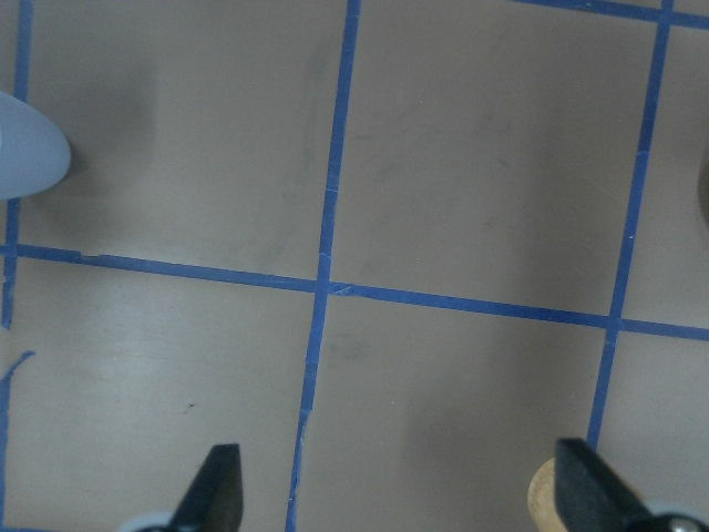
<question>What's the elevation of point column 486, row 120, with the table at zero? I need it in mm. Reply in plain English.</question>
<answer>Its height is 0 mm.</answer>
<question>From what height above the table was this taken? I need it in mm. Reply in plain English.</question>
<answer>It's 404 mm up.</answer>
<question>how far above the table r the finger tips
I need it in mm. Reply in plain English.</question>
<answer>The tips are 252 mm up.</answer>
